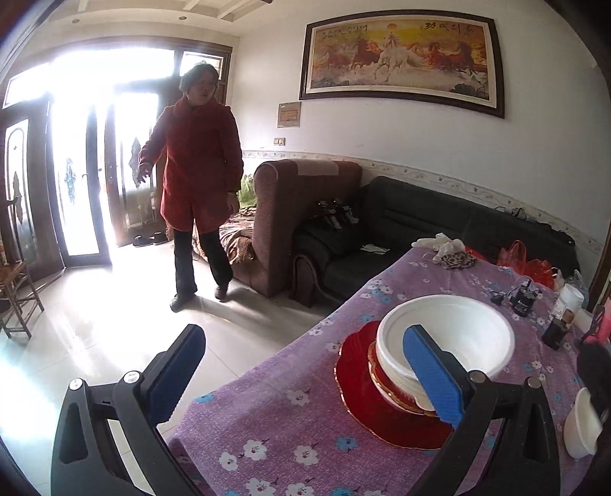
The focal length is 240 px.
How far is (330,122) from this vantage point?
6.385ft

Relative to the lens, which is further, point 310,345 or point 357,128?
point 357,128

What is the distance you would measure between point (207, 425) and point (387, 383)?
18.9 cm

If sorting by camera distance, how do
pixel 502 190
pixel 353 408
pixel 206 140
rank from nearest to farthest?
1. pixel 353 408
2. pixel 206 140
3. pixel 502 190

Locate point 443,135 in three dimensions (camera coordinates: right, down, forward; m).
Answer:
(1.060, -0.940, 1.393)

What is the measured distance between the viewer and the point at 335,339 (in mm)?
331

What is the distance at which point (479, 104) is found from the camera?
43.05 inches

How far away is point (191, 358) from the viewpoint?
0.090 m

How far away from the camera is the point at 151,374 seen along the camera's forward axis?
6.4 centimetres

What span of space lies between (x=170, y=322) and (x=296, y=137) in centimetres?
207.8

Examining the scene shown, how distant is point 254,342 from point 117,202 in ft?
7.644

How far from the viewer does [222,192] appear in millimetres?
1265

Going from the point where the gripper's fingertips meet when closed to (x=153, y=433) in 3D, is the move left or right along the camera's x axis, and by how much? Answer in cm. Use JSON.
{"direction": "left", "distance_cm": 4.0}

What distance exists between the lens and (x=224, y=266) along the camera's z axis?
5.016 feet

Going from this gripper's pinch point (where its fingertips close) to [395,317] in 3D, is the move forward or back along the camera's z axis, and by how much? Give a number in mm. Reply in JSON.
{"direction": "forward", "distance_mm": 117}

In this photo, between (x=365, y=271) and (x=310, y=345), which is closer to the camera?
(x=310, y=345)

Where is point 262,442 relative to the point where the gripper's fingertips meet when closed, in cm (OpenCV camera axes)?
(-4.2, 14.9, 4.7)

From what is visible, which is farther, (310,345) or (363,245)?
(363,245)

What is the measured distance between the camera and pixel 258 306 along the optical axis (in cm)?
155.7

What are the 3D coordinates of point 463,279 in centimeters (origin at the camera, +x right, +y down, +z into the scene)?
(43.3, 6.0, 53.5)

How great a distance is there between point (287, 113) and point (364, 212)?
4.766ft

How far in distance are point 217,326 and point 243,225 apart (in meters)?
0.801

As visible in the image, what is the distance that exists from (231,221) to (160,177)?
56.93 inches

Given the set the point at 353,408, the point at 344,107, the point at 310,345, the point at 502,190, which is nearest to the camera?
the point at 353,408

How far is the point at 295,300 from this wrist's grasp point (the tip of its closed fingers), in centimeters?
155.4

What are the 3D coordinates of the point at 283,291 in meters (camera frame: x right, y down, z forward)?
(-0.158, 0.244, 1.701)

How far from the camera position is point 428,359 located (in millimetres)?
81
